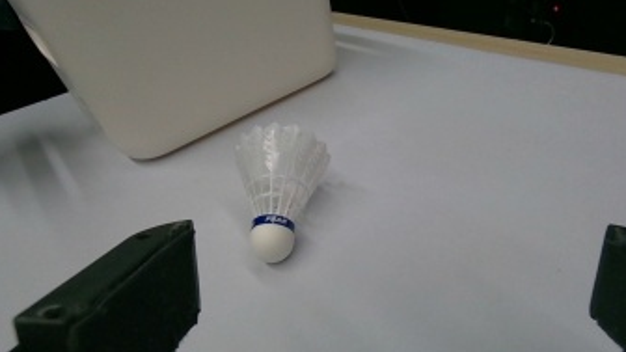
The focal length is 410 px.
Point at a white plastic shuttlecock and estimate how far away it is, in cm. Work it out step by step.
Position in the image: (280, 155)
Edges: (250, 233), (294, 126)
Size in the image = sqrt((294 - 250)^2 + (233 - 126)^2) = 116 px
Real size: about 7.1 cm
Distance from the camera = focal length * real size / size in the image = 410 * 7.1 / 116 = 25.1 cm
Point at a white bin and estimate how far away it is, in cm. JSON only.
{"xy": [174, 53], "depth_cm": 31.9}
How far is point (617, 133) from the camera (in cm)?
28.8
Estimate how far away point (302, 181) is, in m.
0.250
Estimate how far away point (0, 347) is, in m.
0.224
